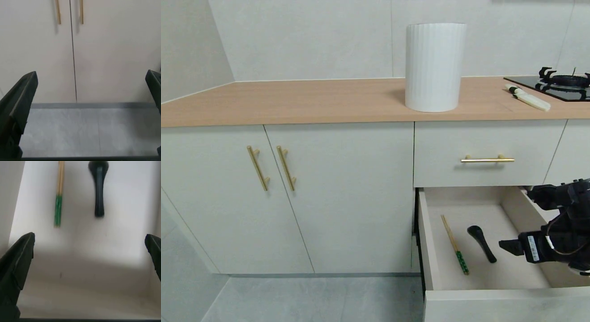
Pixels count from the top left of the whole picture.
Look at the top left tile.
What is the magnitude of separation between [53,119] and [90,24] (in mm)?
628

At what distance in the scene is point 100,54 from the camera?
64.5 cm

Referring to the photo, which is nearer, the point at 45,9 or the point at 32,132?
the point at 45,9

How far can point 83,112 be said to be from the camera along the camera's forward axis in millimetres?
963

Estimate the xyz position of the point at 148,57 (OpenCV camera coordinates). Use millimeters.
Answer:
(310, -105, 653)

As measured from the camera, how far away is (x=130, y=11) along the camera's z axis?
528 millimetres

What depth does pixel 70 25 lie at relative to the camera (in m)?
0.566

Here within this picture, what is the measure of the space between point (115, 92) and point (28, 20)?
55.0 cm

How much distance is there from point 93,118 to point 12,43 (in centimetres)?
62.6

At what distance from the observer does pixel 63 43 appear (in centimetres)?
61.6

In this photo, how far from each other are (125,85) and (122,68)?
113 millimetres

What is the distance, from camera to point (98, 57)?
65.7 cm

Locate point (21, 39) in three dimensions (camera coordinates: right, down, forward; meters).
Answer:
(-0.244, -0.172, 0.603)

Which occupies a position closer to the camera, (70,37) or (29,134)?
(70,37)

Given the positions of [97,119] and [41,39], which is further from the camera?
[97,119]

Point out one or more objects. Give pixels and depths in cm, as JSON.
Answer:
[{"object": "grey tiles", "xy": [87, 130], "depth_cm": 85.5}]

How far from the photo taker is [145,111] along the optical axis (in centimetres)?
93.7

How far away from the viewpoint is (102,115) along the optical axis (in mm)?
935
